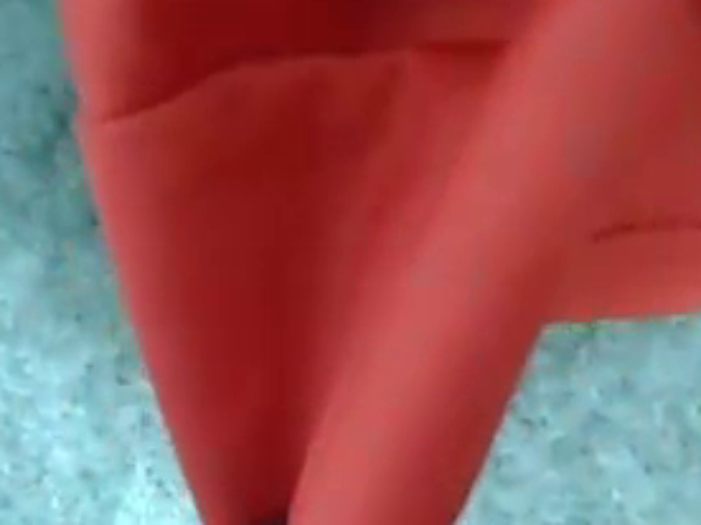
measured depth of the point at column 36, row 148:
13 cm
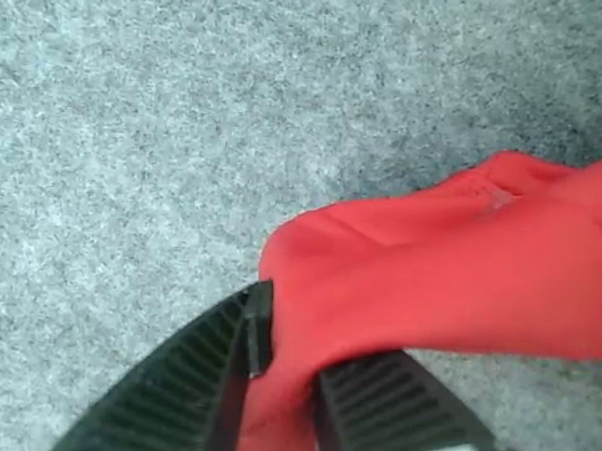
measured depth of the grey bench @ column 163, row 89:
19 cm
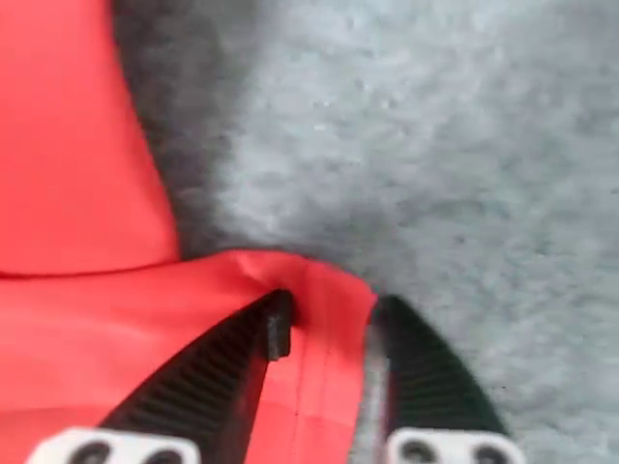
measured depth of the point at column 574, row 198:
11 cm
